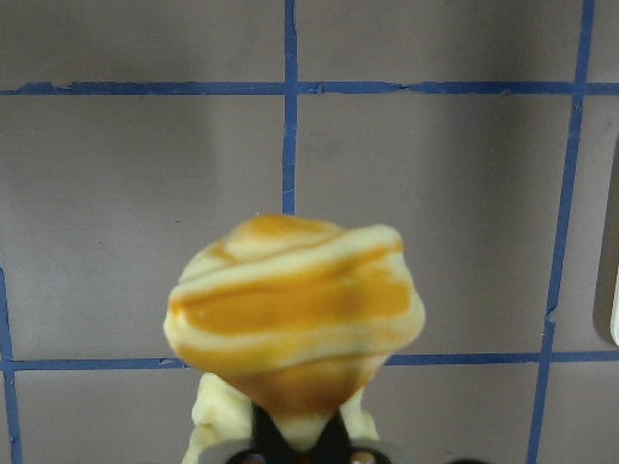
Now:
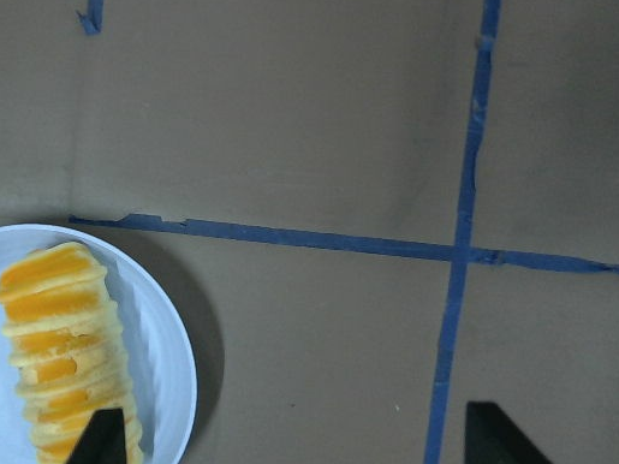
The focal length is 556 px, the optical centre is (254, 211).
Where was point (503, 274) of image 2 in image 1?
[325, 100]
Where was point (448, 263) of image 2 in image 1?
[282, 96]
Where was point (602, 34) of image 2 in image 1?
out of view
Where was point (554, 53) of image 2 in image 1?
out of view
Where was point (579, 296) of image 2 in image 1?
[384, 111]
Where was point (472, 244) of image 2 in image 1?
[299, 79]
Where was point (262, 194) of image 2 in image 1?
[130, 55]
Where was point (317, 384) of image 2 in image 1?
[194, 202]
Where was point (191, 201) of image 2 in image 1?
[74, 67]
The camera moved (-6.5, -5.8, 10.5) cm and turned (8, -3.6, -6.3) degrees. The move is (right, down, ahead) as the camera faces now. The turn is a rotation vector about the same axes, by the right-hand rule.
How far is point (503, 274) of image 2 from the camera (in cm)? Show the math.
Same point in image 1: (325, 100)
Lens distortion: small
Corrected for the turn = (325, 100) rotated by (-8, 3.6, 6.3) degrees = (367, 188)
Parallax in x = 367 - 503 = -136 px
Pixels from centre = 367 - 254 = 113 px
Depth = (focal length × move right - pixels from centre × move ahead) / parallax = (556 × (-6.5) - 113 × 10.5) / (-136) = (-3614 - 1186.5) / (-136) = -4800.5 / (-136) = 35.3 cm
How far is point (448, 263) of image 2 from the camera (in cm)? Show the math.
Same point in image 1: (282, 96)
Lens distortion: small
Corrected for the turn = (282, 96) rotated by (-8, 3.6, 6.3) degrees = (324, 180)
Parallax in x = 324 - 448 = -124 px
Pixels from centre = 324 - 254 = 70 px
Depth = (focal length × move right - pixels from centre × move ahead) / parallax = (556 × (-6.5) - 70 × 10.5) / (-124) = (-3614 - 735) / (-124) = -4349 / (-124) = 35.1 cm
